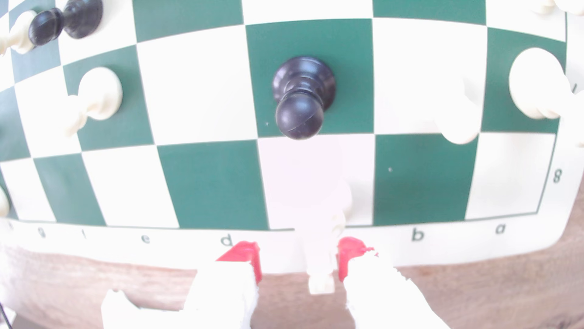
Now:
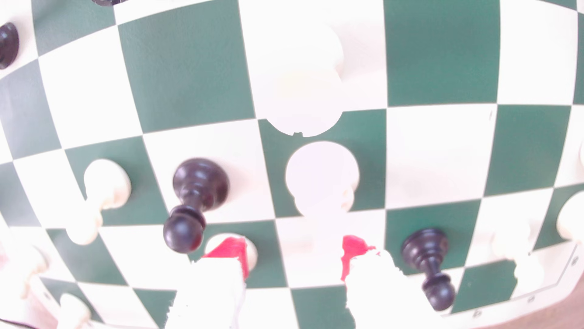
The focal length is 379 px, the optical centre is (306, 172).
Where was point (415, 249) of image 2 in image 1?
[283, 73]
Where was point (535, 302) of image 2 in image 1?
[507, 236]
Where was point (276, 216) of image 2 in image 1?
[138, 38]
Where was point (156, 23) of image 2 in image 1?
out of view
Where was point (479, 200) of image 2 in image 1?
[369, 20]
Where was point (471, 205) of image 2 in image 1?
[359, 26]
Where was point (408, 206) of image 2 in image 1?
[271, 20]
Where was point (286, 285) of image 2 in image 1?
[151, 138]
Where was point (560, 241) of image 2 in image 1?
[524, 126]
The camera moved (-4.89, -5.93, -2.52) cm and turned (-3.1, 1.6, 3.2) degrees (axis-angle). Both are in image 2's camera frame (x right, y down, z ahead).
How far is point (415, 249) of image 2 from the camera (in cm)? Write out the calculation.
Same point in image 1: (283, 73)
Lens distortion: too large to triangulate
Estimated depth ≈ 12.5 cm
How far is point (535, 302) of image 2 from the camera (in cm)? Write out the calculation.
Same point in image 1: (507, 236)
Lens distortion: too large to triangulate
Estimated depth ≈ 16.2 cm
